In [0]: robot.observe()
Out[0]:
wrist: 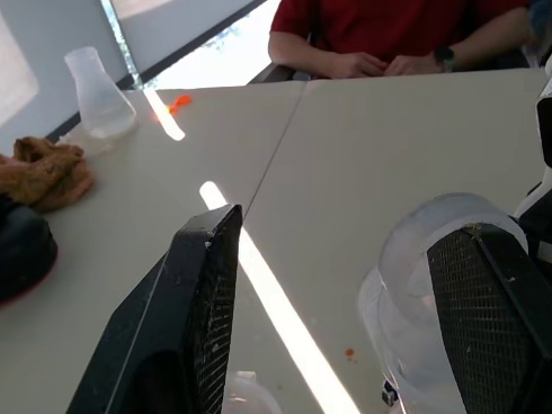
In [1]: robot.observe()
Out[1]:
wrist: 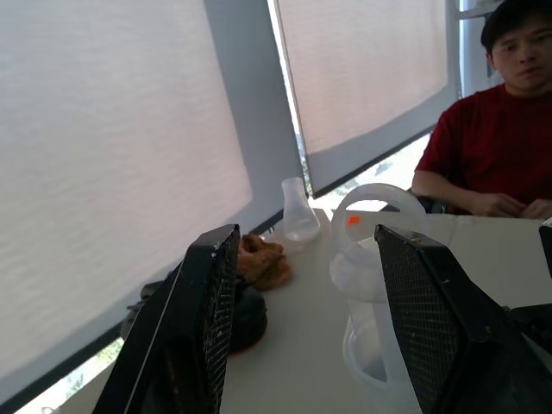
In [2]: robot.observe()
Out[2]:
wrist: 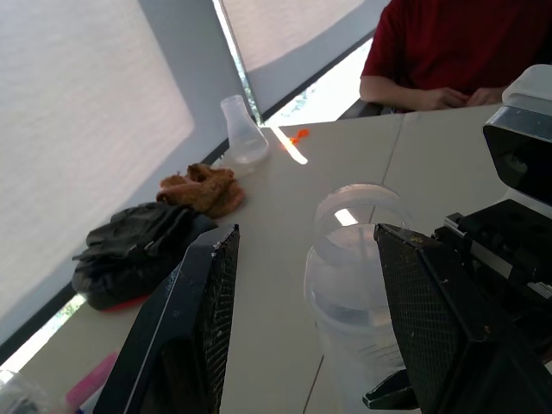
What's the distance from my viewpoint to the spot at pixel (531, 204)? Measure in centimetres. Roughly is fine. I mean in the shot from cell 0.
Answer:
Its depth is about 17 cm.
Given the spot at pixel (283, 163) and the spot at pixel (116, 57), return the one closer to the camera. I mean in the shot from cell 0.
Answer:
The spot at pixel (283, 163) is closest.
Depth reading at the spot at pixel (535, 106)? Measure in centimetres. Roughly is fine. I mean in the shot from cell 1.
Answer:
It's about 94 cm away.
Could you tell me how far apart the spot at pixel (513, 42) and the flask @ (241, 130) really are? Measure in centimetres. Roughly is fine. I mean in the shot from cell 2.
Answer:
roughly 75 cm
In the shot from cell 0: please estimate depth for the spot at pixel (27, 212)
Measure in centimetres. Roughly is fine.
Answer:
Depth: 51 cm.
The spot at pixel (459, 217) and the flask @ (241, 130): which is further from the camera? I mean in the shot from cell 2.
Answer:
The flask @ (241, 130) is deeper.
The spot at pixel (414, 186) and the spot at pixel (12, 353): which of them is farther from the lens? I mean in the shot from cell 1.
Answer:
The spot at pixel (414, 186) is the more distant one.
